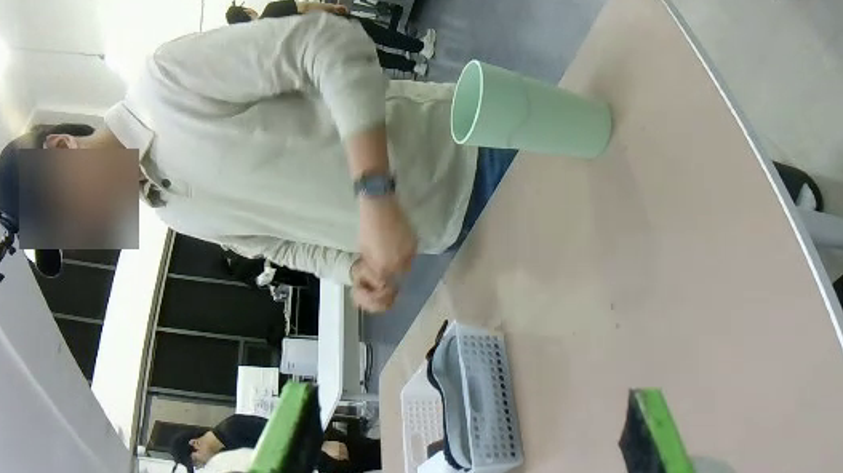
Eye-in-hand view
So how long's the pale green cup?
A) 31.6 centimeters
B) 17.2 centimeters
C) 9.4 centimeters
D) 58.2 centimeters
B) 17.2 centimeters
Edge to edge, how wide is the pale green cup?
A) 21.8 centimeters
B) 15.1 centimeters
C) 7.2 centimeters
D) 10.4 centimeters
C) 7.2 centimeters
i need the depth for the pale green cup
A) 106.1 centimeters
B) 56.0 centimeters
B) 56.0 centimeters
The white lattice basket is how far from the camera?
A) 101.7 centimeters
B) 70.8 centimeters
B) 70.8 centimeters
